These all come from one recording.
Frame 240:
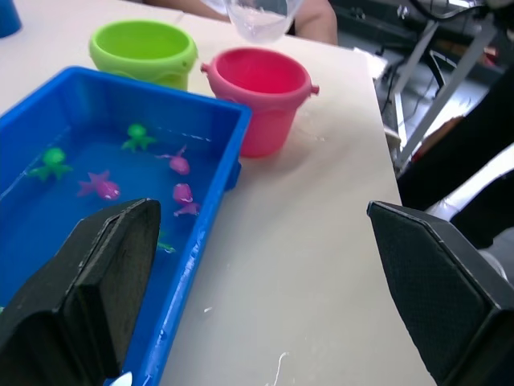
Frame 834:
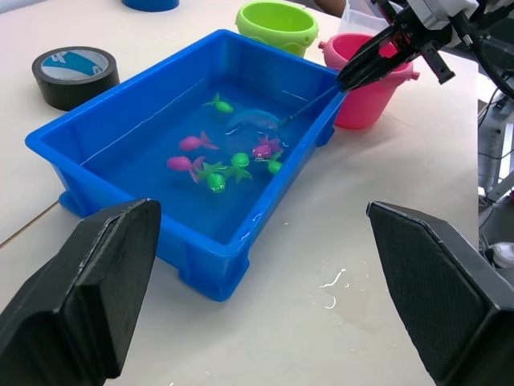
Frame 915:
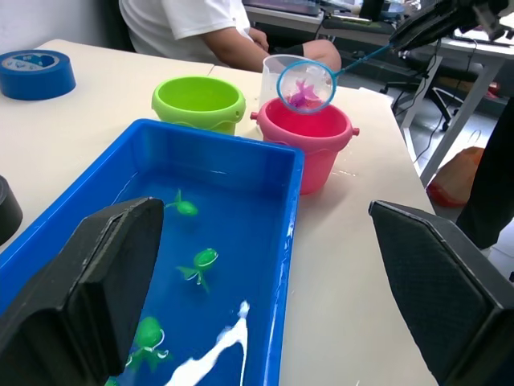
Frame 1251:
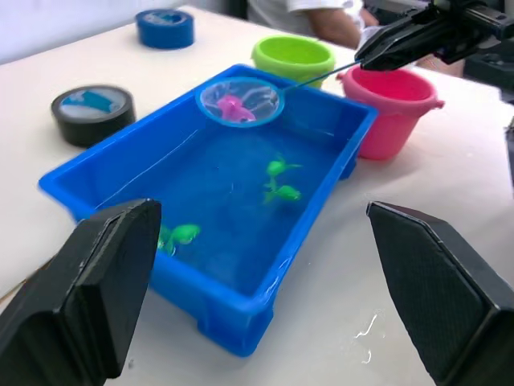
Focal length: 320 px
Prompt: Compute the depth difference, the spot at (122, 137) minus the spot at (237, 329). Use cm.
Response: 7.8 cm

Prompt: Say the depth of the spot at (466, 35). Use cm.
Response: 23.7 cm

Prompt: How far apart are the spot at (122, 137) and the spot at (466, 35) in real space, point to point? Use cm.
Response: 29.3 cm

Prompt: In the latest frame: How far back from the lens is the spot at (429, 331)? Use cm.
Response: 7.0 cm

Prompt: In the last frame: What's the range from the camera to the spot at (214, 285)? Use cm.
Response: 18.8 cm

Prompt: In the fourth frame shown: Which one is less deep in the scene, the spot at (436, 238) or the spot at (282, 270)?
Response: The spot at (436, 238)

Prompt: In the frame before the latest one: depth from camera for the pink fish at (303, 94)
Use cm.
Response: 40.8 cm

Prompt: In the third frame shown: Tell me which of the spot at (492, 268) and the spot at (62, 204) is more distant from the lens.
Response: The spot at (62, 204)

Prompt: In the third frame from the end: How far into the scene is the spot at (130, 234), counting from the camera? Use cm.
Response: 7.3 cm

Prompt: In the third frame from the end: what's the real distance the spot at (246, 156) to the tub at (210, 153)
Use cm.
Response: 3.9 cm

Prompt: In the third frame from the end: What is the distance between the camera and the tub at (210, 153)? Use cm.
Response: 33.8 cm

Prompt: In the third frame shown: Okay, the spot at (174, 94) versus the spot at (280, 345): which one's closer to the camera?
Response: The spot at (280, 345)

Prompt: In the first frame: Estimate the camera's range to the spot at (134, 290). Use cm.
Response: 7.6 cm

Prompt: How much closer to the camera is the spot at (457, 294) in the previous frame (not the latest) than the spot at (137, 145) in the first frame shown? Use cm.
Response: 28.1 cm

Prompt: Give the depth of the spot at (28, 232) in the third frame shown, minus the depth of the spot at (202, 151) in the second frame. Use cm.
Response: -10.7 cm

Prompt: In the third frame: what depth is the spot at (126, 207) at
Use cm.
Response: 8.1 cm

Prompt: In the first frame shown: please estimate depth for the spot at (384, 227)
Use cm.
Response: 9.3 cm

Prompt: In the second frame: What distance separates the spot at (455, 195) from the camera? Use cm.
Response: 39.2 cm

